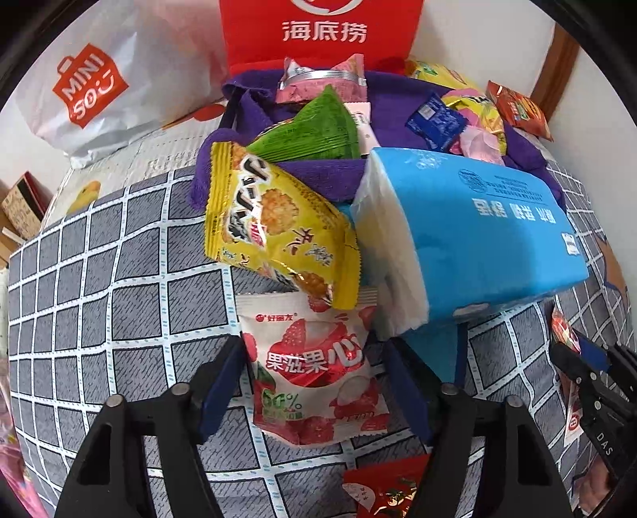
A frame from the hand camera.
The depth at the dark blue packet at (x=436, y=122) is 0.170 m.
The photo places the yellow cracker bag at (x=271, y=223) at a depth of 0.097 m.
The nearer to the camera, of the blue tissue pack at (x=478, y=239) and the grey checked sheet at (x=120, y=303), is the blue tissue pack.
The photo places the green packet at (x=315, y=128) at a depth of 0.119 m.
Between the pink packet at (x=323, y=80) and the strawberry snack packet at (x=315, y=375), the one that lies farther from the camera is the pink packet.
